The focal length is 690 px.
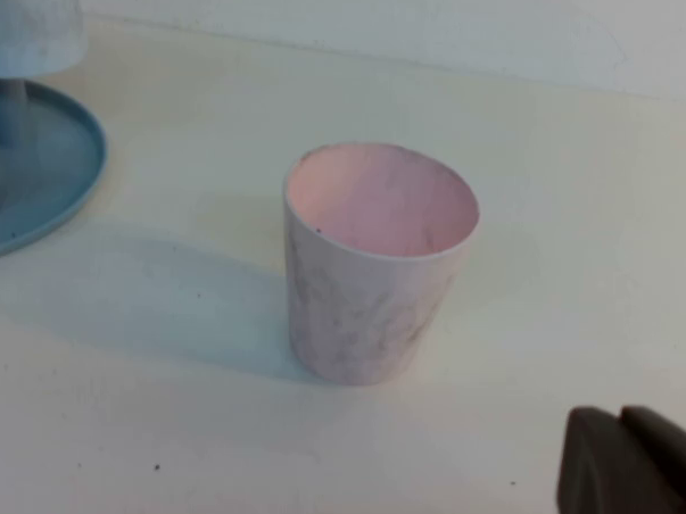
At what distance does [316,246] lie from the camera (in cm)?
25.2

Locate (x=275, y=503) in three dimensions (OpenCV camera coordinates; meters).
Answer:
(-0.025, 0.093, 0.260)

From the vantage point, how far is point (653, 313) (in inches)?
15.07

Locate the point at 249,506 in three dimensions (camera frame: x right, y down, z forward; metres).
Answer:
(-0.035, 0.094, 0.257)

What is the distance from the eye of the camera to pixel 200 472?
264 millimetres

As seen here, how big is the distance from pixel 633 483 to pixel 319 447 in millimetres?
204

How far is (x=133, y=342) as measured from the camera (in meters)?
0.303

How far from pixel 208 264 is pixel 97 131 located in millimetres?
125

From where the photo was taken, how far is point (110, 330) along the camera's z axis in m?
0.306

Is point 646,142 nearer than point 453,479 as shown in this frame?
No

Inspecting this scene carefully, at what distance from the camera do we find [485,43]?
21.07 inches

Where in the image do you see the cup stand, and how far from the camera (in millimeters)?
(47, 179), 375 millimeters

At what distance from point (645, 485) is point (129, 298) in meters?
0.271

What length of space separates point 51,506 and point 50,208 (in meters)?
0.168

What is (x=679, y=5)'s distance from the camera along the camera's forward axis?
0.517 meters

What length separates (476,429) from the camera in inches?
11.93

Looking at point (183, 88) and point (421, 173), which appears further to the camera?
point (183, 88)
